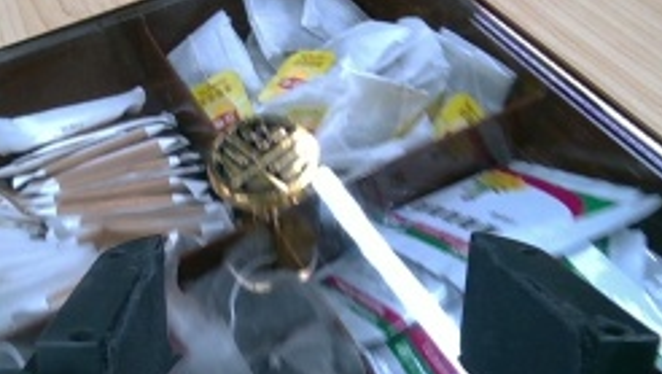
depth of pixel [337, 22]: 11.2 inches
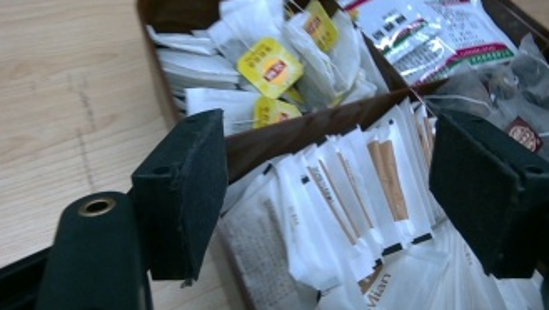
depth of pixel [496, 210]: 2.9 inches
